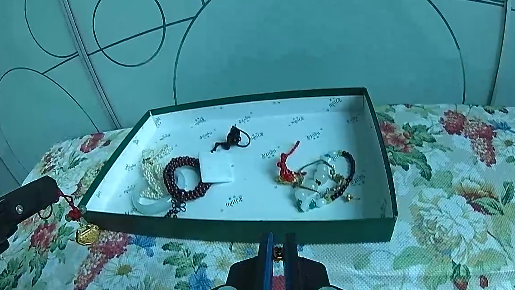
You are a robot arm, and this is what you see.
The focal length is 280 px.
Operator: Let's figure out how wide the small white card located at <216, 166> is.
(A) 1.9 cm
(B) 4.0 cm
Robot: (B) 4.0 cm
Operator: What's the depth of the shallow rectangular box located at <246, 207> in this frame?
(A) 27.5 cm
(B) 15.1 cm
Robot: (A) 27.5 cm
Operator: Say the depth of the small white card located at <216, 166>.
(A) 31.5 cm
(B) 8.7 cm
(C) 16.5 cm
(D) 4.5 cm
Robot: (A) 31.5 cm
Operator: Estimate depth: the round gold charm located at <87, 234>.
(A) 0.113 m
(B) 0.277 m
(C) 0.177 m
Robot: (B) 0.277 m
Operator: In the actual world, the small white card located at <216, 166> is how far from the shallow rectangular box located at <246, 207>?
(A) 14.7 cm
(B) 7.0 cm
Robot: (B) 7.0 cm
